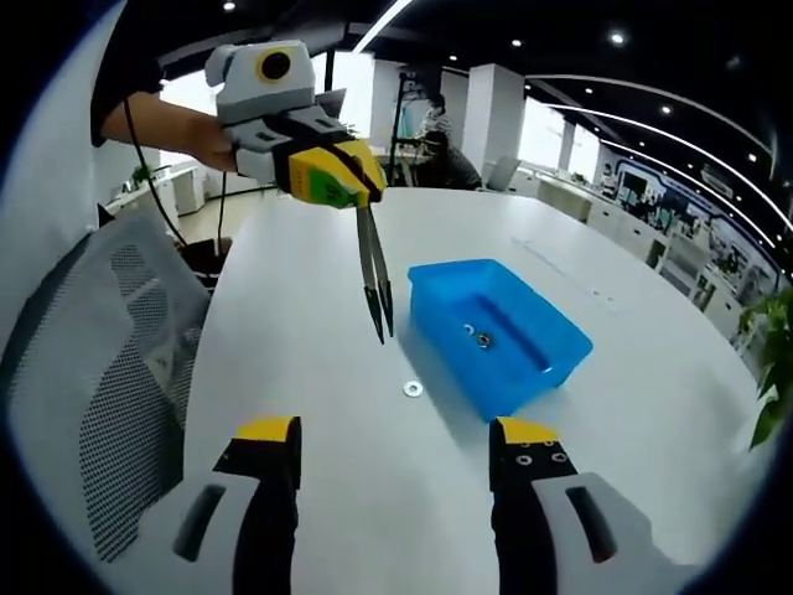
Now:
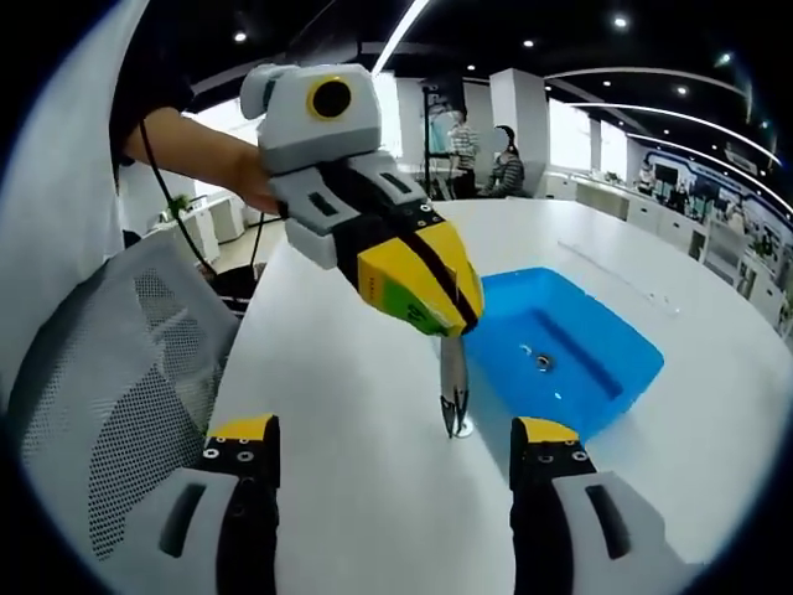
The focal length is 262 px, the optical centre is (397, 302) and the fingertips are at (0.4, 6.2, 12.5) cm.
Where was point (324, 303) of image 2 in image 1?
[289, 279]
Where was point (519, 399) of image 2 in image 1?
[462, 370]
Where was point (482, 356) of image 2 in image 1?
[433, 333]
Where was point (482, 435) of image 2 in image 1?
[432, 400]
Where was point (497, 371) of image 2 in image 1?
[443, 345]
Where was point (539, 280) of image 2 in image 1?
[485, 270]
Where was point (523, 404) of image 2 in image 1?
[465, 374]
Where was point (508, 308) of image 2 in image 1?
[455, 292]
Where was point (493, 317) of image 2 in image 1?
[442, 300]
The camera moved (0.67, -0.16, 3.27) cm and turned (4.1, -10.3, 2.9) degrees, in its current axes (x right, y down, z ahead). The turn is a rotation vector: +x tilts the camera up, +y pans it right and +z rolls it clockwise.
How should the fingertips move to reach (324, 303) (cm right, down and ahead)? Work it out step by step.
In image 1: (289, 279)
Lens distortion: too large to triangulate
Estimated depth ≈ 31.7 cm
Right of the camera ≈ -9.2 cm
Down from the camera ≈ 0.0 cm
From the fingertips = (right, down, depth) - fingertips = (-9.2, 0.0, 31.7) - (0.4, 6.2, 12.5) = (-9.6, -6.2, 19.2) cm
Would the fingertips close on that exact spot? no
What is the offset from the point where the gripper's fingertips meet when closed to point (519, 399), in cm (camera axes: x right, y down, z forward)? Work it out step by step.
In image 1: (462, 370)
Lens distortion: too large to triangulate
Estimated depth ≈ 16.1 cm
Right of the camera ≈ 8.6 cm
Down from the camera ≈ 6.8 cm
From the fingertips = (right, down, depth) - fingertips = (8.6, 6.8, 16.1) - (0.4, 6.2, 12.5) = (8.2, 0.6, 3.6) cm
Would the fingertips close on that exact spot? no
